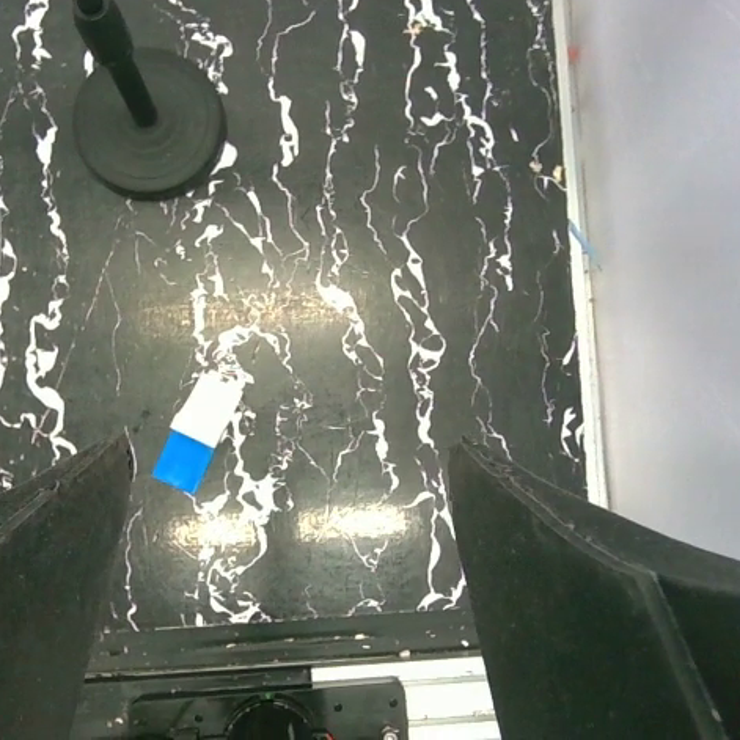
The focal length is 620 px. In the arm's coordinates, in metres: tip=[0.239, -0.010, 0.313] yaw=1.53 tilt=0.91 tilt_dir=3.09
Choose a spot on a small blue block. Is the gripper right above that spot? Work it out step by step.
Small blue block: pixel (186, 457)
Going straight down, the gripper lands at: (284, 416)
Error right in the picture: about -0.067 m
Error up in the picture: about -0.028 m
Picture right, in the arm's axes = (cos(yaw), sin(yaw)) = (cos(1.53), sin(1.53)) = (0.041, 0.999)
Picture up, in the arm's axes = (-sin(yaw), cos(yaw)) = (-0.999, 0.041)
Move = error right * picture right + error up * picture up = -0.067 * (0.041, 0.999) + (-0.028) * (-0.999, 0.041) = (0.025, -0.068) m
Goal = tip + move = (0.239, -0.010) + (0.025, -0.068) = (0.264, -0.078) m
Distance to move = sqrt(0.025^2 + (-0.068)^2) = 0.072 m
Lined up (within 0.02 m)? 0.072 >= 0.02, so no
